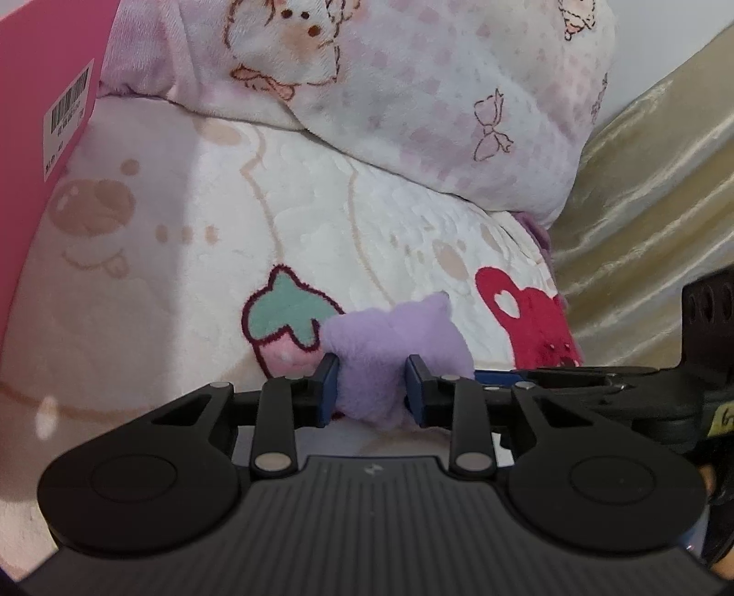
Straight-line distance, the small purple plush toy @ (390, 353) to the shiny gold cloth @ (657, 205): seventy-nine centimetres.
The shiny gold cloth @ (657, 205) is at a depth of fifty-five centimetres.
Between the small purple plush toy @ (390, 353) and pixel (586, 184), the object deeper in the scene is pixel (586, 184).
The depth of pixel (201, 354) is thirteen centimetres.
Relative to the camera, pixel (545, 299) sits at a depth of thirty-eight centimetres.
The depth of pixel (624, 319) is fifty-five centimetres.
